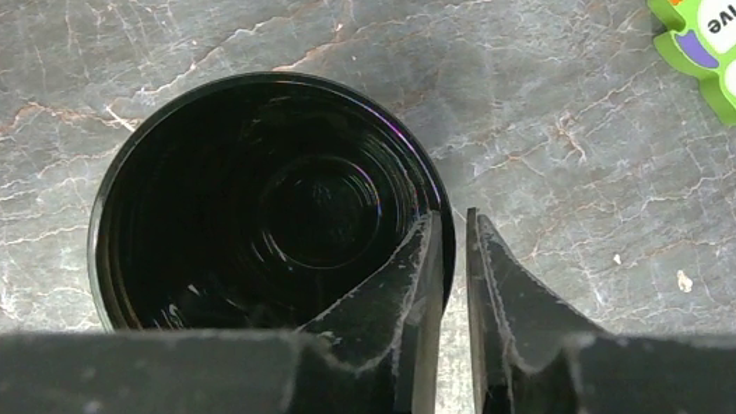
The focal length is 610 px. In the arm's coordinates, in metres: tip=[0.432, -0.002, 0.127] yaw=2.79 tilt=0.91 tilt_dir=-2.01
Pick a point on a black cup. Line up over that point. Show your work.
Black cup: at (272, 183)
Spot straight below the gripper: (425, 201)
Error right in the picture ≈ -0.057 m
Error up in the picture ≈ 0.009 m
Picture right, in the arm's axes = (cos(yaw), sin(yaw)) = (cos(2.79), sin(2.79)) = (-0.939, 0.344)
Picture up, in the arm's axes = (-sin(yaw), cos(yaw)) = (-0.344, -0.939)
Move = error right × picture right + error up × picture up = -0.057 × (-0.939, 0.344) + 0.009 × (-0.344, -0.939) = (0.050, -0.028) m
New position = tip + move = (0.432, -0.002) + (0.050, -0.028) = (0.482, -0.030) m
Distance to move = √(0.050² + (-0.028)²) = 0.057 m
Lined up before moving (within 0.02 m)? 0.057 ≥ 0.02, so no
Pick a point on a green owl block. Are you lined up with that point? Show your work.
Green owl block: at (732, 44)
Spot straight below the gripper: (425, 201)
Error right in the picture ≈ 0.130 m
Error up in the picture ≈ 0.069 m
Picture right, in the arm's axes = (cos(yaw), sin(yaw)) = (cos(2.79), sin(2.79)) = (-0.939, 0.344)
Picture up, in the arm's axes = (-sin(yaw), cos(yaw)) = (-0.344, -0.939)
Move = error right × picture right + error up × picture up = 0.130 × (-0.939, 0.344) + 0.069 × (-0.344, -0.939) = (-0.146, -0.020) m
New position = tip + move = (0.432, -0.002) + (-0.146, -0.020) = (0.286, -0.022) m
Distance to move = √((-0.146)² + (-0.020)²) = 0.147 m
Lined up (within 0.02 m)? 0.147 ≥ 0.02, so no
